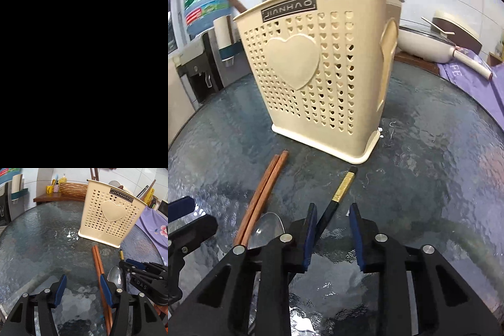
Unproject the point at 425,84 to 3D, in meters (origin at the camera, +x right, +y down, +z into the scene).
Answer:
(0.221, -0.204, 0.304)

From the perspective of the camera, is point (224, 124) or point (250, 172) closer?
point (250, 172)

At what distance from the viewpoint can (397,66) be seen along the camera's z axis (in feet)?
1.235

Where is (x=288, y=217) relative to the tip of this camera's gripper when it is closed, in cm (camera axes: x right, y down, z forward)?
(-4.1, 0.8, 0.4)

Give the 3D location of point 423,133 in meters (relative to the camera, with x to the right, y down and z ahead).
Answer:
(0.123, -0.048, 0.195)

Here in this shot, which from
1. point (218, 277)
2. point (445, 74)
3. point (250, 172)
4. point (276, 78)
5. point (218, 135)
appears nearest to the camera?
point (218, 277)

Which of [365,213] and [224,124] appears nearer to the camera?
[365,213]

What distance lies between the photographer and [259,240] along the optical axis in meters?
0.117

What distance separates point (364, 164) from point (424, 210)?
0.257 ft

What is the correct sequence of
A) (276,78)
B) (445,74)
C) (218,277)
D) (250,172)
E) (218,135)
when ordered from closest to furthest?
(218,277) < (276,78) < (250,172) < (218,135) < (445,74)

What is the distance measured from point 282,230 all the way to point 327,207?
0.147 feet

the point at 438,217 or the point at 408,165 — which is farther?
the point at 408,165

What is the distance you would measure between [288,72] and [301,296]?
0.594 feet

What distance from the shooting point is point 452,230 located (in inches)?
4.56

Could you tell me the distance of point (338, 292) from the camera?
95 millimetres

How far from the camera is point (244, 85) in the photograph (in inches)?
12.85

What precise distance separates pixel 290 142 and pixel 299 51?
11.5cm

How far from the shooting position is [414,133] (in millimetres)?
194

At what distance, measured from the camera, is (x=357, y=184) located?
0.497 ft

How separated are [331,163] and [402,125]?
0.383 ft

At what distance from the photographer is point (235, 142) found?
19.5cm

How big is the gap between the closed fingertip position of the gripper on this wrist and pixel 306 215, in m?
0.026

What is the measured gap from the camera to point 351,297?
0.092 meters

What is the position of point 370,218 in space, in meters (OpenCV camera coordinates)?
(0.030, 0.044, 0.131)

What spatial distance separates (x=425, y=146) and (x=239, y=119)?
0.963 feet

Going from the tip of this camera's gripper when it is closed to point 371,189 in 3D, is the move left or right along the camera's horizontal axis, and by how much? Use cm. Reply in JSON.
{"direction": "right", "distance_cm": 3.5}

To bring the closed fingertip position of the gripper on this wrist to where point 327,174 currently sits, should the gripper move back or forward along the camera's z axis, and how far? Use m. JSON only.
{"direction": "forward", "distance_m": 0.029}
